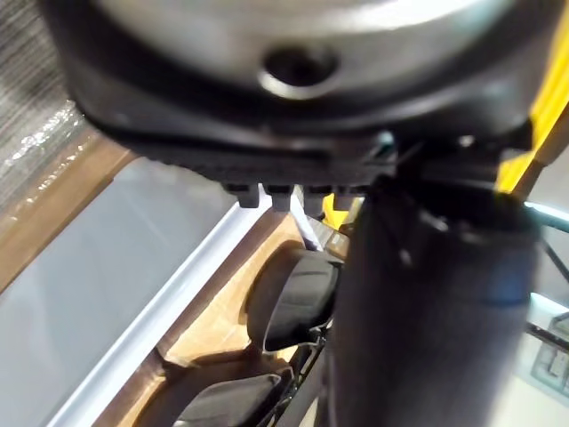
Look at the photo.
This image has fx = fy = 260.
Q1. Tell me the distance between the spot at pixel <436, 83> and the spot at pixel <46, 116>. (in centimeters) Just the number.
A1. 72.0

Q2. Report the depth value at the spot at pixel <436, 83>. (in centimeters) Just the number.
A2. 4.3

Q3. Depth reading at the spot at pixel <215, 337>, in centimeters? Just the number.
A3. 33.8

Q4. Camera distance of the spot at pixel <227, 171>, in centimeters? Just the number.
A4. 7.2

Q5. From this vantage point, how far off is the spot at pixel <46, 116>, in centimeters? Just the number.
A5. 51.0

